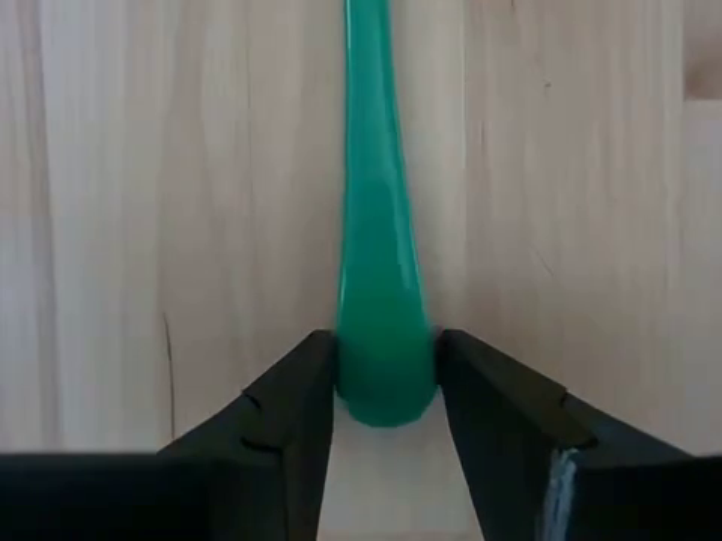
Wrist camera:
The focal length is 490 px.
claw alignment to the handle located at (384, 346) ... Left 0.1 in / up 0.3 in
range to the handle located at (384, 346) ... 3.9 in
